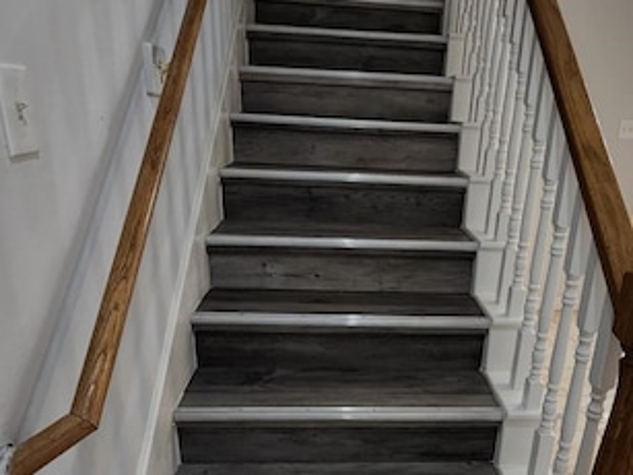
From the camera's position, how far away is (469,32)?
242cm

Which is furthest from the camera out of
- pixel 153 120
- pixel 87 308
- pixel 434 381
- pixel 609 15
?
pixel 609 15

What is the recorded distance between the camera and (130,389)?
1335 millimetres

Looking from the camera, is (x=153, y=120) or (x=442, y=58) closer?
(x=153, y=120)

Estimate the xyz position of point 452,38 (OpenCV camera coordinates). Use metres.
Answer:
(0.62, -0.85, 2.56)

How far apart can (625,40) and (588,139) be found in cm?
306

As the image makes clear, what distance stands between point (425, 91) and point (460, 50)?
10.9 inches

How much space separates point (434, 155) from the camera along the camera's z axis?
89.6 inches

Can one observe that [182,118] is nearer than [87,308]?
No

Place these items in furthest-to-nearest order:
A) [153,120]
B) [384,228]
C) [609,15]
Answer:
[609,15] → [384,228] → [153,120]

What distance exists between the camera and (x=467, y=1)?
247 cm

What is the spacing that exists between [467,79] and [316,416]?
1547 millimetres

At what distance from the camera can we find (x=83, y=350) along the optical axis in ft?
3.68

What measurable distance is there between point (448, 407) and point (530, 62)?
102 centimetres

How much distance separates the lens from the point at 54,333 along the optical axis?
1012 millimetres

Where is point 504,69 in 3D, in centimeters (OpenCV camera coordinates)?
(65, -56, 194)

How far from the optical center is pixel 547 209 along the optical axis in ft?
4.75

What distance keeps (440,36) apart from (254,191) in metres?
1.27

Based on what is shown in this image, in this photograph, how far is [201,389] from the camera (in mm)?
1668

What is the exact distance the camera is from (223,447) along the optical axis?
62.3 inches

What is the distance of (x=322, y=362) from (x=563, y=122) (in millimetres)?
977

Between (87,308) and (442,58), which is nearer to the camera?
(87,308)

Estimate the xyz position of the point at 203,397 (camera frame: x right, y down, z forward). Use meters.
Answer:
(-0.31, 0.46, 1.62)
